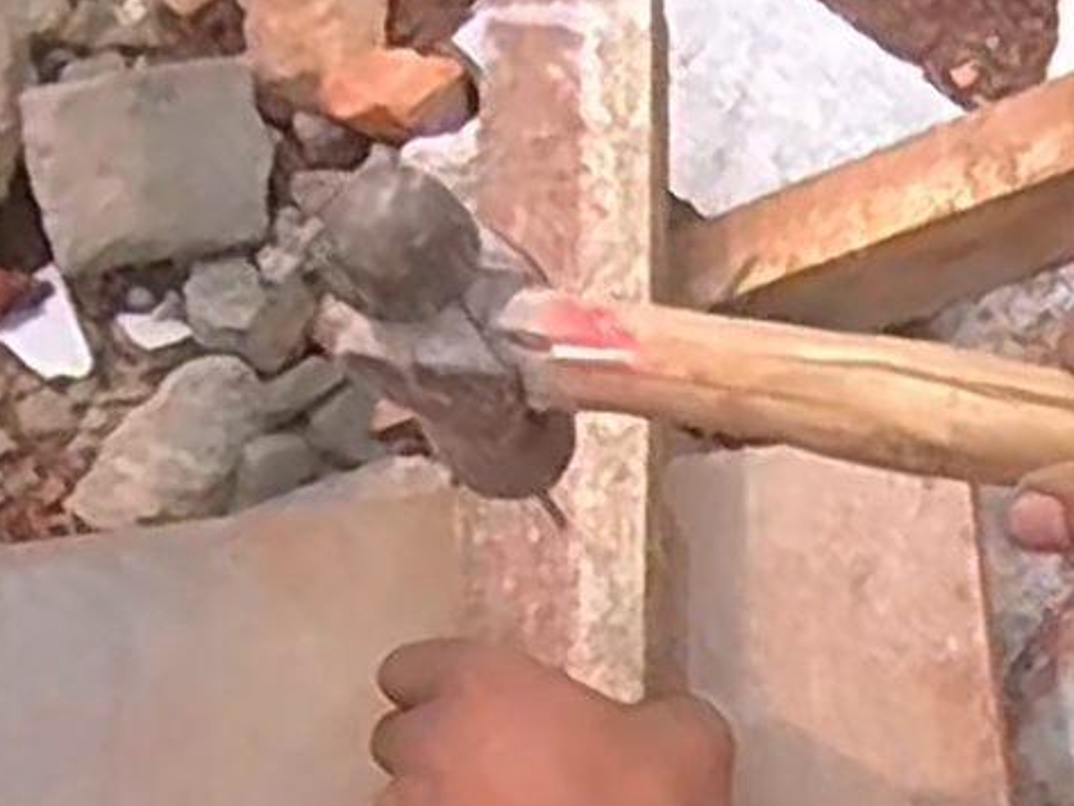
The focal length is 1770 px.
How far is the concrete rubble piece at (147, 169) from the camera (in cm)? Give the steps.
Edges: (31, 191), (274, 142)
Actual size ≈ 10.4 cm
Size in the image = √((274 − 31)² + (191 − 142)²) = 248 px
Depth = focal length × actual size / size in the image = 1770 × 10.4 / 248 = 74.2 cm
